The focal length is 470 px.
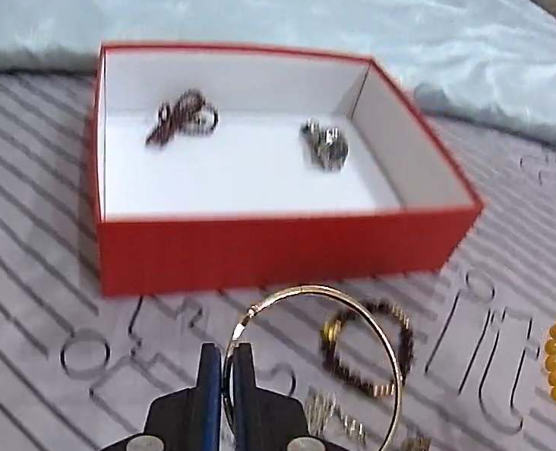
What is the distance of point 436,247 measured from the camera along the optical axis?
0.291 m

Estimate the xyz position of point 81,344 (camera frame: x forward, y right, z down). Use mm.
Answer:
(222, -101, 62)

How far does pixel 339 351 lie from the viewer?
0.258 meters

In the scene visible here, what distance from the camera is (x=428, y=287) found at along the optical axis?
0.305 m

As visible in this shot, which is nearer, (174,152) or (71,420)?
(71,420)

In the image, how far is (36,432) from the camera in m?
0.184

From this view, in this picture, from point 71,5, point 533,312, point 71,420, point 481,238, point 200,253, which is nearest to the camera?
point 71,420

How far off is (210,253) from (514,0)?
114.8cm

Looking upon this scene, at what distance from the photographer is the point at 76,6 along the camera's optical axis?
1.299 ft

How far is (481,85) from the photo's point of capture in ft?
1.623

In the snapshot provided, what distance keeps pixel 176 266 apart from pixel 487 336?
8.24 inches

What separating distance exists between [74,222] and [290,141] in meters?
0.186

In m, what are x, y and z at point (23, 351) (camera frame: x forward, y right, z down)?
(0.208, -0.129, 0.065)

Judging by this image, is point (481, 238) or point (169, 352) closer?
point (169, 352)

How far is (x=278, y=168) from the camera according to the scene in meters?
0.352

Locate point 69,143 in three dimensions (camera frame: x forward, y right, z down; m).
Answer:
(0.319, -0.153, -0.062)

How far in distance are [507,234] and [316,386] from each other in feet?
0.756

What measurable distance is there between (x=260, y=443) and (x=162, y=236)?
147 millimetres

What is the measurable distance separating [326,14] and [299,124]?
0.200 metres

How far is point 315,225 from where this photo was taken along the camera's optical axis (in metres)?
0.237

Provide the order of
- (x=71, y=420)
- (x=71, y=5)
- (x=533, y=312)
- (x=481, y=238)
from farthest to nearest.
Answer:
1. (x=71, y=5)
2. (x=481, y=238)
3. (x=533, y=312)
4. (x=71, y=420)

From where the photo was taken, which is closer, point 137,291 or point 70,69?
point 137,291

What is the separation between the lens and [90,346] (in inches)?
8.76
